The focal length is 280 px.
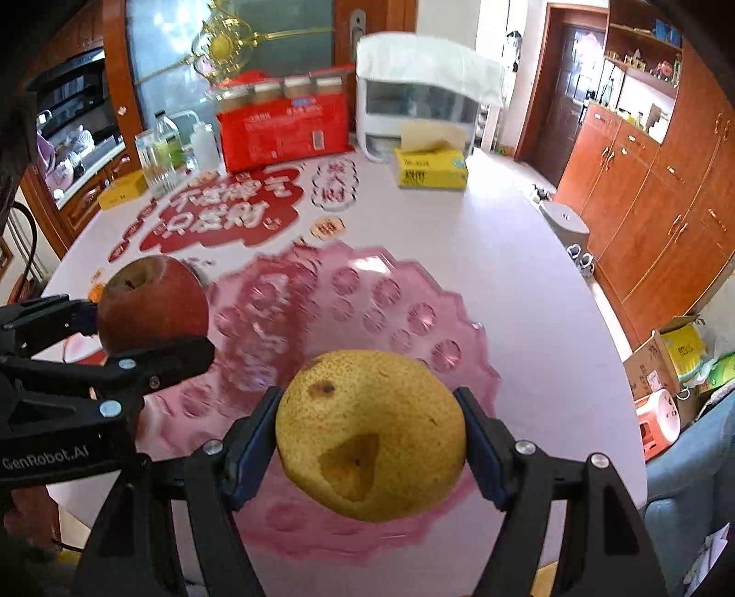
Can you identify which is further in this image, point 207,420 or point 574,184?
point 574,184

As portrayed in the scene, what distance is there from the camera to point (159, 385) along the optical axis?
79 mm

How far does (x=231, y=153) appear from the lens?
481mm

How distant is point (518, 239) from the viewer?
40.5 centimetres

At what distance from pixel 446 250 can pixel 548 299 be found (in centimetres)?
16.3

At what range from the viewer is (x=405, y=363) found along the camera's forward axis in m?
0.093

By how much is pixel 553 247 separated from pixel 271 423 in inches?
19.56

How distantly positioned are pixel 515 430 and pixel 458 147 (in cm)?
48.1

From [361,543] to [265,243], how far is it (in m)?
0.376

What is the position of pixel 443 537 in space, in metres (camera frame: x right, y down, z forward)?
(0.064, 0.188, 0.178)

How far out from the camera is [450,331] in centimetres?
23.5

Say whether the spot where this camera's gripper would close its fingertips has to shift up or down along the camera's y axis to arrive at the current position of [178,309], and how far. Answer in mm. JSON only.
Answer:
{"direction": "up", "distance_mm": 39}

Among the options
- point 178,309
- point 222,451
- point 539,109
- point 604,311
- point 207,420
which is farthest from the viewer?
point 539,109

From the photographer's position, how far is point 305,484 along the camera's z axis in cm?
7.8

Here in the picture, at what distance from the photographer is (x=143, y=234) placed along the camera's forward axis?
0.405 m

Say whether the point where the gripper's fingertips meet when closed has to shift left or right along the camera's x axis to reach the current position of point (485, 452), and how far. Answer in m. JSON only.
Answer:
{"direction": "right", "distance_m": 0.035}

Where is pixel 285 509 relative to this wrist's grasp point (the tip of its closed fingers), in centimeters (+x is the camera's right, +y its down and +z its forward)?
(-6.0, 10.1, 3.0)

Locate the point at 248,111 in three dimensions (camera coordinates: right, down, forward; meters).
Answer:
(-0.242, -0.415, 0.418)

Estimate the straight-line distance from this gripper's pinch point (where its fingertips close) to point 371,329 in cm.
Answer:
14.7

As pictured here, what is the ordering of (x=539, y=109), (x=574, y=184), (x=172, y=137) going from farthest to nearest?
(x=539, y=109), (x=574, y=184), (x=172, y=137)

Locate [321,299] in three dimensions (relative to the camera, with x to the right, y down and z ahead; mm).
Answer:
(-47, -17, 280)

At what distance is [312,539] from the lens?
0.445 ft

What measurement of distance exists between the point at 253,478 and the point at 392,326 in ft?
0.689

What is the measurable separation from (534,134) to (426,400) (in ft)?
11.282

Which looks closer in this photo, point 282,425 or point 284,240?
point 282,425

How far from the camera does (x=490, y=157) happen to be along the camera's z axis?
96.75 inches

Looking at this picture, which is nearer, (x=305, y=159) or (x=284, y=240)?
(x=284, y=240)
